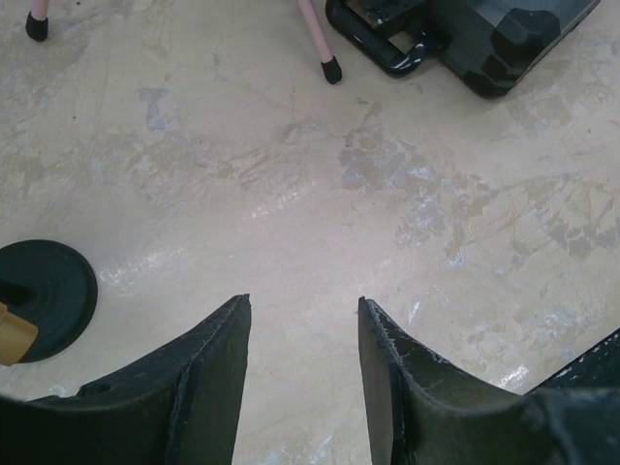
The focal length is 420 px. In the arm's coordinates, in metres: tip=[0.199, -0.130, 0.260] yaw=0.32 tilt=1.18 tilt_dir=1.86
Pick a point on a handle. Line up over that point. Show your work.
Handle: pixel (397, 63)
Where the gripper would land: (296, 351)
Gap right in the image ~ 0.107 m
Gap up in the image ~ 0.312 m
Image right, in the arm's axes = (cos(yaw), sin(yaw)) = (cos(0.32), sin(0.32)) = (0.949, 0.315)
Image up, in the arm's axes = (-sin(yaw), cos(yaw)) = (-0.315, 0.949)
Move = gap right * image right + gap up * image up = 0.107 * (0.949, 0.315) + 0.312 * (-0.315, 0.949) = (0.003, 0.330) m
Goal = tip + move = (0.199, -0.130) + (0.003, 0.330) = (0.202, 0.200) m
Distance to move = sqrt(0.003**2 + 0.330**2) = 0.330 m
Already lined up (within 0.02 m)? 0.330 >= 0.02, so no
